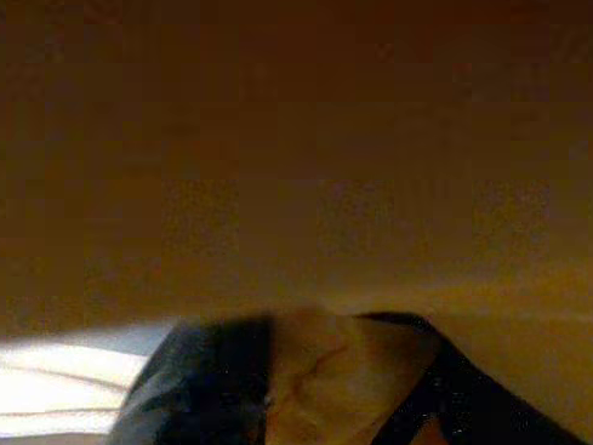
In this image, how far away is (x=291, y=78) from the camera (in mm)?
61

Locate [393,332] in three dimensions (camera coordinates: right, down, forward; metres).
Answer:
(0.016, 0.019, 0.081)

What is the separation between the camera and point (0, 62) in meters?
0.065

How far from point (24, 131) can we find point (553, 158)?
69 mm

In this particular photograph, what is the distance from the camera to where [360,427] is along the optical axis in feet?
0.295

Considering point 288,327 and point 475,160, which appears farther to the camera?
point 288,327

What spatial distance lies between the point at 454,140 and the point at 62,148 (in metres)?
0.051

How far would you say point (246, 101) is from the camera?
0.062 meters

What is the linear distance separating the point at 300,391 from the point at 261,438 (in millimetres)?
15

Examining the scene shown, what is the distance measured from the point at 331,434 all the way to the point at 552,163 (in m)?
0.062

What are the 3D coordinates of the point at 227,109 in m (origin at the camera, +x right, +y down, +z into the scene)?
(-0.009, -0.014, 0.063)

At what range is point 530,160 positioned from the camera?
6.0cm

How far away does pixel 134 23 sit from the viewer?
2.45 inches

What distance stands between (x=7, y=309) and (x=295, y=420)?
52 mm

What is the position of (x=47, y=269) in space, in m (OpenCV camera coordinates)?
(-0.036, 0.007, 0.073)

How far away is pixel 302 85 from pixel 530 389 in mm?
51

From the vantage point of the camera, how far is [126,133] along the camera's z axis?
0.066 metres

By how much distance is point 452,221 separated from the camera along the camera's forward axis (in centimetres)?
6.3

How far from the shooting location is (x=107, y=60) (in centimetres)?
6.4

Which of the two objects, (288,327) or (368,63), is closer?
(368,63)
